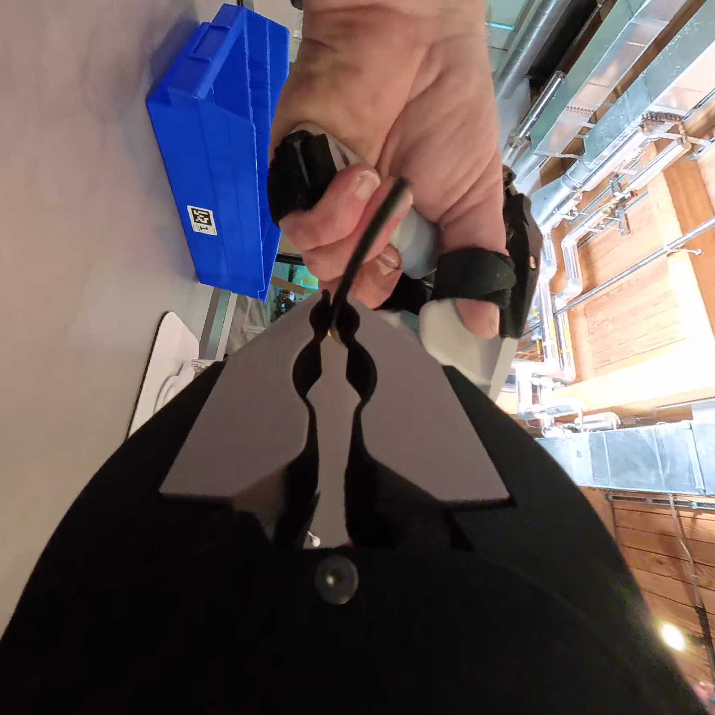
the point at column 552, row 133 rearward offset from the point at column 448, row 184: 323 cm
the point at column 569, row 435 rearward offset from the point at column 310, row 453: 244 cm
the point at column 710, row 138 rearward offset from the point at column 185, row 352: 217 cm
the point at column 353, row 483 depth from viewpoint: 8 cm
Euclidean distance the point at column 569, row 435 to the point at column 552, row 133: 280 cm
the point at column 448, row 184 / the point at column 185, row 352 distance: 47 cm
